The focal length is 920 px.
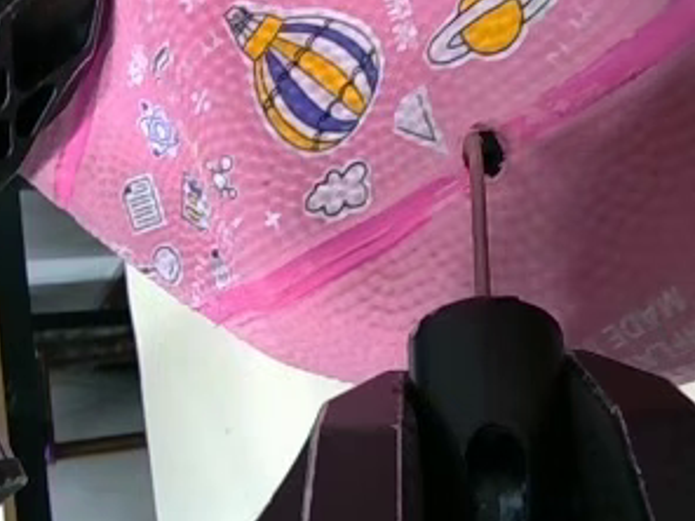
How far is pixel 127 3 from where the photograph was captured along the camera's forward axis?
139mm

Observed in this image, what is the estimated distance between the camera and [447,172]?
4.89 inches

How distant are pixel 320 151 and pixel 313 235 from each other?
0.01 m

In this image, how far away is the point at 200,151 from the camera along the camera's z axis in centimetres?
14.6

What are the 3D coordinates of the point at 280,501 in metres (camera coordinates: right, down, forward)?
(-0.005, 0.019, 0.072)

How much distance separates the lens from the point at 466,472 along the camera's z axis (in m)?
0.08

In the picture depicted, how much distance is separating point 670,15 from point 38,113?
0.10m

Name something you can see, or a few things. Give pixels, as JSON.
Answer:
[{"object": "needle", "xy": [482, 228]}]

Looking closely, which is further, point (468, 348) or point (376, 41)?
point (376, 41)

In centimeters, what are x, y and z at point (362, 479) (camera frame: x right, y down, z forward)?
(0.1, 1.7, 7.2)

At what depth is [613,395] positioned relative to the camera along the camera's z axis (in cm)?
7.9

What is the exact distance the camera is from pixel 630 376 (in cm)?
8.4

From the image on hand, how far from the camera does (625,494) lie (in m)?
0.07

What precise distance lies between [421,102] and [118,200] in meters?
0.06

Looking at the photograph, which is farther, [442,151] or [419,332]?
[442,151]

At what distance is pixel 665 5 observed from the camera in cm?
9.5

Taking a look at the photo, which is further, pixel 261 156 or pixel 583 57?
pixel 261 156
